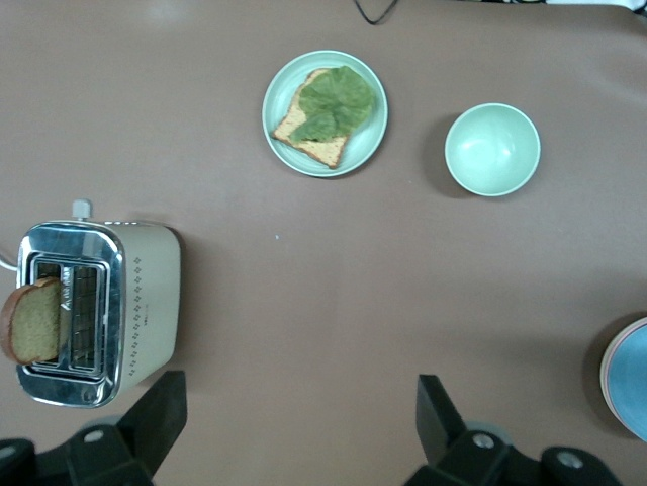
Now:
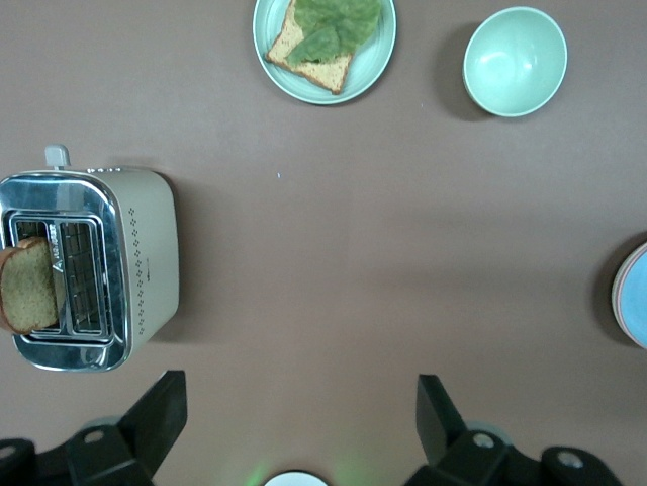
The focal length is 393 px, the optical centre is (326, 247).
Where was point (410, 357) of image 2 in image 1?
[394, 425]
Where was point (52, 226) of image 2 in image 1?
[66, 268]
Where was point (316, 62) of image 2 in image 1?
[315, 140]
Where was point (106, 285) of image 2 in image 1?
[105, 325]
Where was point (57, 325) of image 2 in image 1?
[56, 359]
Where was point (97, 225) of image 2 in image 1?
[105, 270]
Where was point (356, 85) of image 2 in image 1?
[350, 161]
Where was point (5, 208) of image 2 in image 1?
[31, 250]
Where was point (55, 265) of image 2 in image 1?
[63, 304]
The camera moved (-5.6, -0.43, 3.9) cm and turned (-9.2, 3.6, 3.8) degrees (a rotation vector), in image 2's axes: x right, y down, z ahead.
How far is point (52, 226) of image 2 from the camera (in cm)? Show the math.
Same point in image 1: (66, 268)
Lens distortion: small
Corrected for the turn = (66, 268) rotated by (9.2, -3.6, -3.8) degrees = (29, 223)
Disparity in x = 29 - 52 = -23 px
Pixels from centre = 29 - 326 = -297 px
Depth = (focal length · move right - pixels from centre · move ahead) / disparity = (393 · (-5.6) - (-297) · 3.9) / (-23) = (-2200.8 - (-1158.3)) / (-23) = -1042.5 / (-23) = 45.3 cm
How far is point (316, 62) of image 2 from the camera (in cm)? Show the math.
Same point in image 1: (315, 140)
Lens distortion: small
Corrected for the turn = (315, 140) rotated by (9.2, -3.6, -3.8) degrees = (279, 70)
Disparity in x = 279 - 316 = -37 px
Pixels from centre = 279 - 326 = -47 px
Depth = (focal length · move right - pixels from centre · move ahead) / disparity = (393 · (-5.6) - (-47) · 3.9) / (-37) = (-2200.8 - (-183.3)) / (-37) = -2017.5 / (-37) = 54.5 cm
